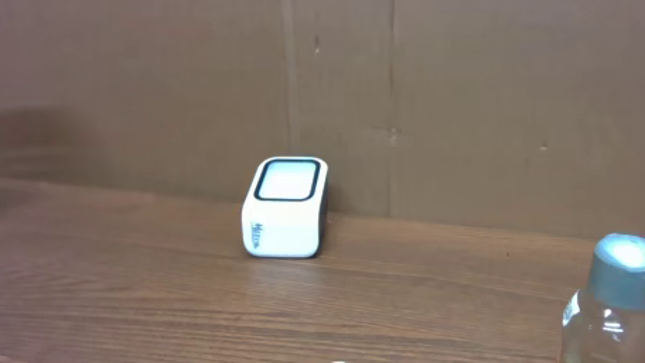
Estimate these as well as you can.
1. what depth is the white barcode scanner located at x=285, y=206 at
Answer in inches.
20.6 in or so.
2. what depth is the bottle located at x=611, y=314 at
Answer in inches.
8.2 in or so.
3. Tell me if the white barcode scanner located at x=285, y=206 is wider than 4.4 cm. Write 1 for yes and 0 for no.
1
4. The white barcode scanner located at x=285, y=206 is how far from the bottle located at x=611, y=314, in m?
Estimated: 0.390 m.
